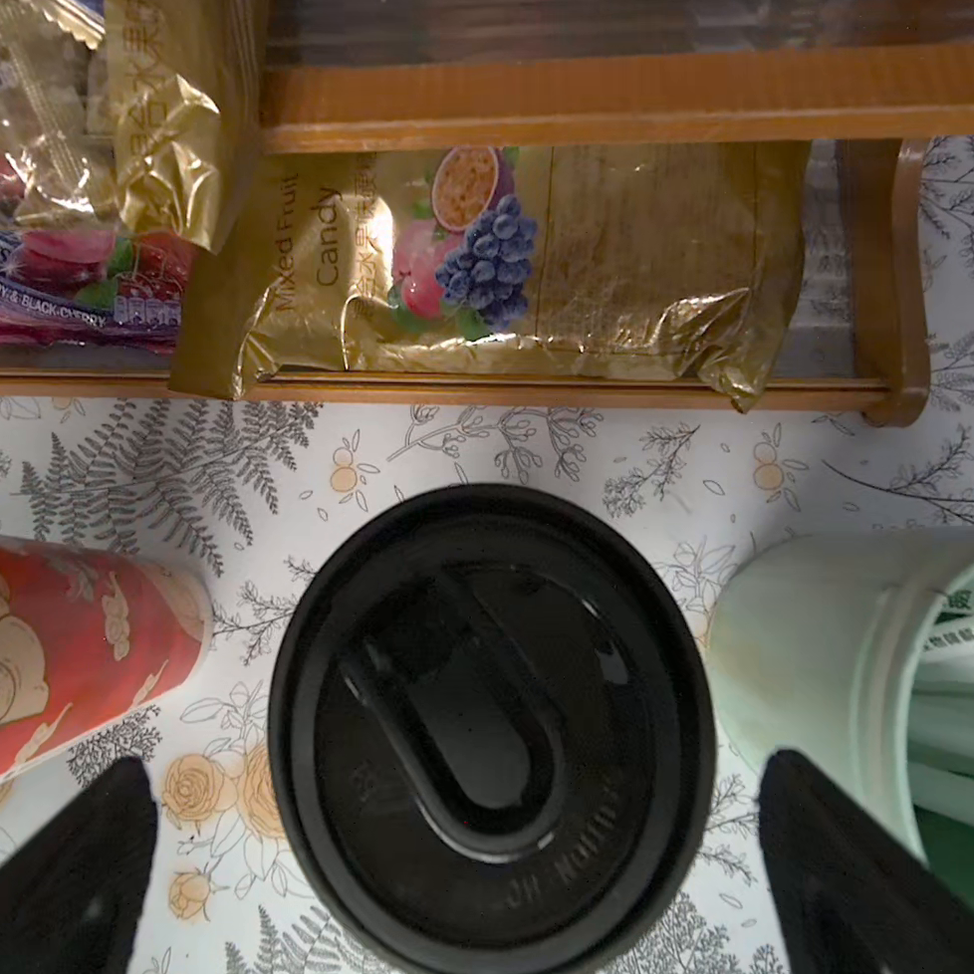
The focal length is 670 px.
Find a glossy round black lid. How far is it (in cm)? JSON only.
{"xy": [489, 710], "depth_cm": 12.2}
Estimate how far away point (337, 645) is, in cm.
12.6
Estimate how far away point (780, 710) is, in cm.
20.6
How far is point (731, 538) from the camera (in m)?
0.296
